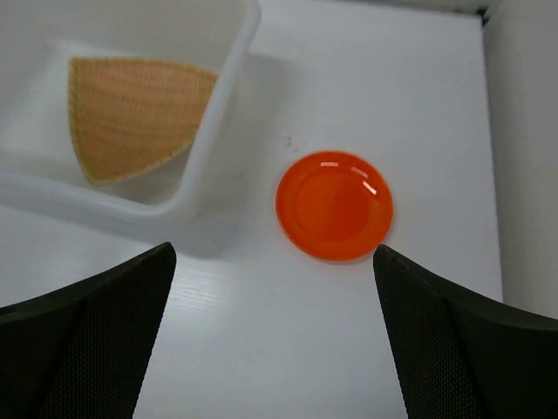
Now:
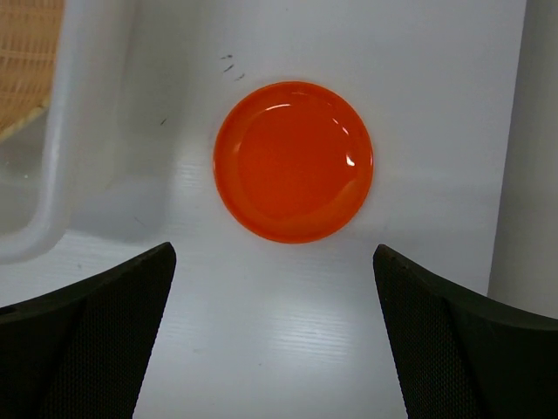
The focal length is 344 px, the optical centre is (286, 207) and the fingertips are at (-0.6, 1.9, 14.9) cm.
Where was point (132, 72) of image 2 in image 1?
[225, 143]
